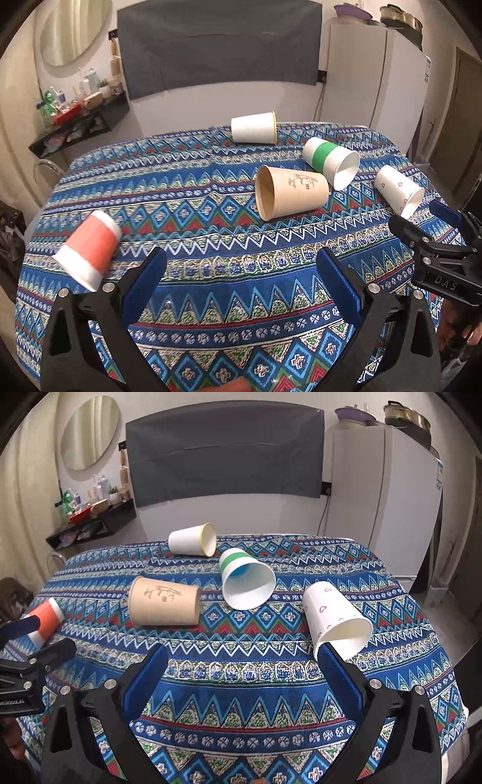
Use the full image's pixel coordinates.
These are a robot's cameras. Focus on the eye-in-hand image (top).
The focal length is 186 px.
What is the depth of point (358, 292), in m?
0.063
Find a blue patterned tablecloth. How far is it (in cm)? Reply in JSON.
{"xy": [211, 187], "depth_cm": 29.0}
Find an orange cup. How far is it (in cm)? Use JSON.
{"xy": [90, 250], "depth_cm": 15.1}
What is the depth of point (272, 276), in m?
0.194
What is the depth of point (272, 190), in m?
0.250
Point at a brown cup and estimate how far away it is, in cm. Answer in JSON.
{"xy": [290, 193], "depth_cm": 21.2}
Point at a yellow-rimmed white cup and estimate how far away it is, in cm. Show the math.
Location: (254, 128)
Opposite edges: (230, 129), (276, 127)
Size in the image = sqrt((276 - 230)^2 + (129 - 127)^2) = 46 px
Real size ≈ 9.2 cm
Depth = focal length * real size / size in the image = 186 * 9.2 / 46 = 37.2 cm
